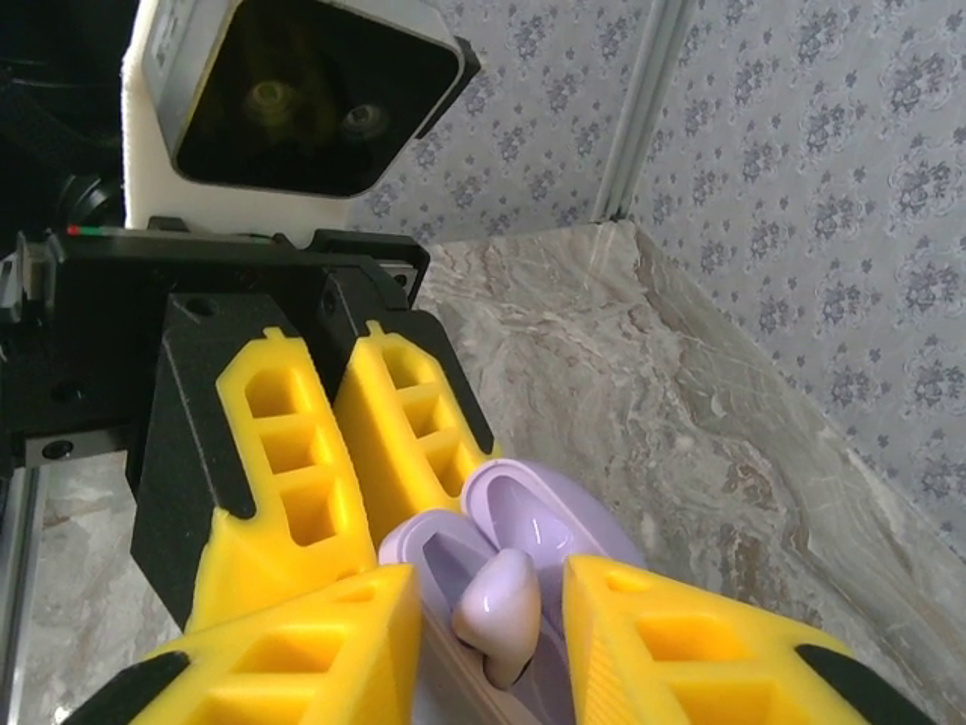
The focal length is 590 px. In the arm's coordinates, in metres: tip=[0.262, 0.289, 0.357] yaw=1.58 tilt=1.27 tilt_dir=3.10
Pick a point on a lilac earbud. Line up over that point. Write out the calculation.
Lilac earbud: pixel (498, 610)
Spot straight below the gripper: (491, 586)
Offset right in the picture: about 0.001 m
Offset up in the picture: about -0.005 m
Picture right, in the arm's axes = (cos(yaw), sin(yaw)) = (cos(1.58), sin(1.58)) = (-0.009, 1.000)
Picture up, in the arm's axes = (-sin(yaw), cos(yaw)) = (-1.000, -0.009)
Move = offset right * picture right + offset up * picture up = 0.001 * (-0.009, 1.000) + (-0.005) * (-1.000, -0.009) = (0.005, 0.001) m
Target = tip + move = (0.262, 0.289) + (0.005, 0.001) = (0.267, 0.290) m
Distance to move = sqrt(0.005^2 + 0.001^2) = 0.005 m
Lined up already (within 0.02 m)? 0.005 < 0.02, so yes
